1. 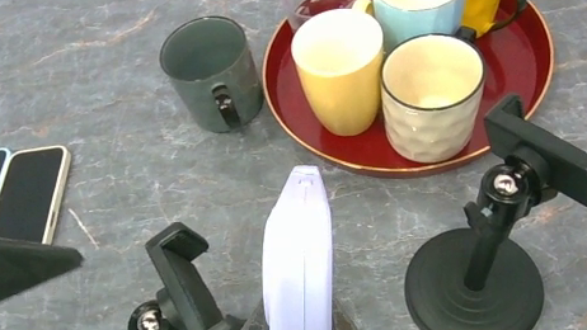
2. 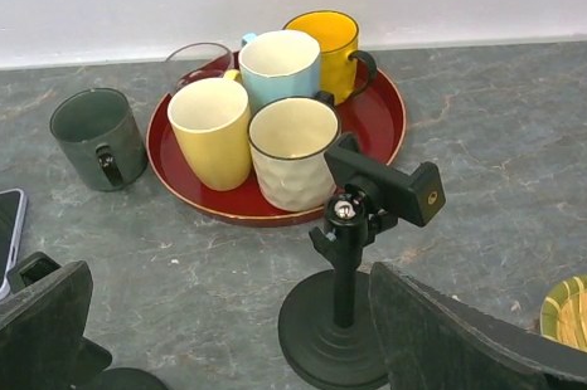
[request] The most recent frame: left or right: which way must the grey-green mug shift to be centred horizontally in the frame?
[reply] right
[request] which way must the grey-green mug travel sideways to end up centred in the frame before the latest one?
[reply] right
